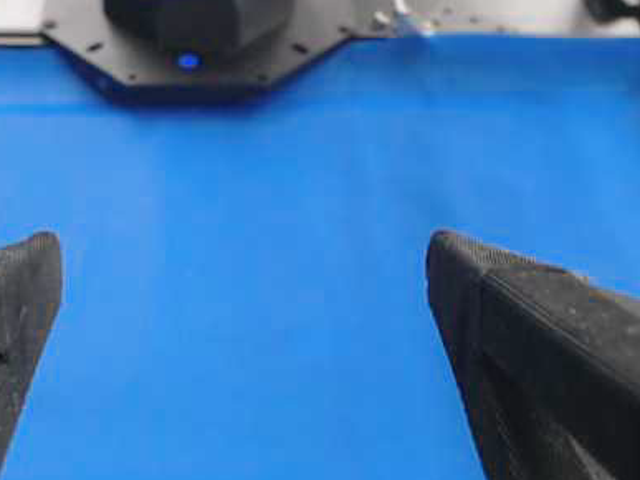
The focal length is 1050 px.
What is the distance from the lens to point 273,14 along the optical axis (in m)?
0.663

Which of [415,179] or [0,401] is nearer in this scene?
[0,401]

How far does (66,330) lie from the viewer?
0.515m

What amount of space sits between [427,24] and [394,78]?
5.6 cm

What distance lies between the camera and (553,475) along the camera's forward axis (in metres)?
0.133

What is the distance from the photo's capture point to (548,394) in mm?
117

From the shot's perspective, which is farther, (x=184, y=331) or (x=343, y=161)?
(x=343, y=161)

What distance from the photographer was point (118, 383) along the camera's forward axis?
49.7cm

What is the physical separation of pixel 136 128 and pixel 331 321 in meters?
0.181

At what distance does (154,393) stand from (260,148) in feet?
0.602

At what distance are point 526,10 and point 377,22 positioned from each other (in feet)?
0.370

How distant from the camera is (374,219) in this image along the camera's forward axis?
589 mm

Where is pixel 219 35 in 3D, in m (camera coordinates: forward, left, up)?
(0.641, 0.062, 0.125)

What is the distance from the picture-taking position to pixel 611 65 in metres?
0.689

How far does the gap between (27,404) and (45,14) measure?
28.6 centimetres

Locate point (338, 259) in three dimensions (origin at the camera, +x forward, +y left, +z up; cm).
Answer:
(56.5, -1.0, -1.0)

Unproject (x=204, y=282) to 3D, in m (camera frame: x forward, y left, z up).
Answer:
(0.545, 0.060, -0.022)

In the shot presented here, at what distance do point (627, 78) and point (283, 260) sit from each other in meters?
0.277

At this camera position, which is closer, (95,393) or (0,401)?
(0,401)

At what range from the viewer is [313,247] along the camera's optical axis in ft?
1.869

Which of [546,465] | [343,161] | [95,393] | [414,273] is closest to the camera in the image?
[546,465]

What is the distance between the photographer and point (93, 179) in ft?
1.934

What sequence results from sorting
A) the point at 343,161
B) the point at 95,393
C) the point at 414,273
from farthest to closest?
the point at 343,161 > the point at 414,273 > the point at 95,393
